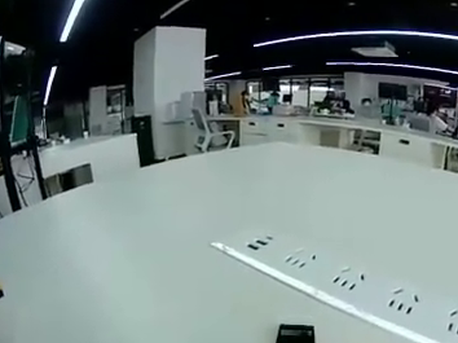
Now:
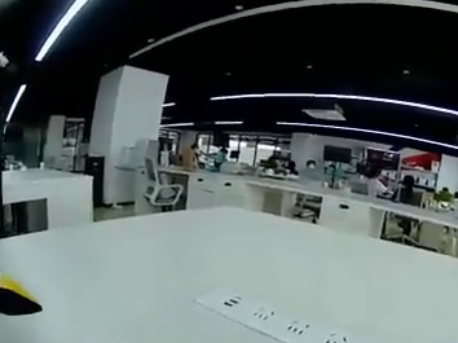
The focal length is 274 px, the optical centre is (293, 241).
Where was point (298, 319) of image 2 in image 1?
[349, 266]
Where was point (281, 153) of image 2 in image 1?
[335, 93]
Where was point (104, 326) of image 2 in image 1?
[94, 287]
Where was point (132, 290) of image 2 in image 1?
[140, 239]
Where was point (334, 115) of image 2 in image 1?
[385, 52]
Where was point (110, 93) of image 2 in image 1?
[147, 56]
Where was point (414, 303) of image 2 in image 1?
out of view
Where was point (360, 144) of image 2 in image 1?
[415, 81]
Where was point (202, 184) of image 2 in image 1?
[254, 128]
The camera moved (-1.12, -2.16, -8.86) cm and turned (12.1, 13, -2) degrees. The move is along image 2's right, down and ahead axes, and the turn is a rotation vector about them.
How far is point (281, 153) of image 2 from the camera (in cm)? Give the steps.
In image 1: (335, 93)
Lens distortion: too large to triangulate
Depth by eye ≈ 468.8 cm
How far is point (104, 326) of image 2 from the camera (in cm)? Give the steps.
In image 1: (94, 287)
Lens distortion: too large to triangulate
Depth by eye ≈ 21.4 cm
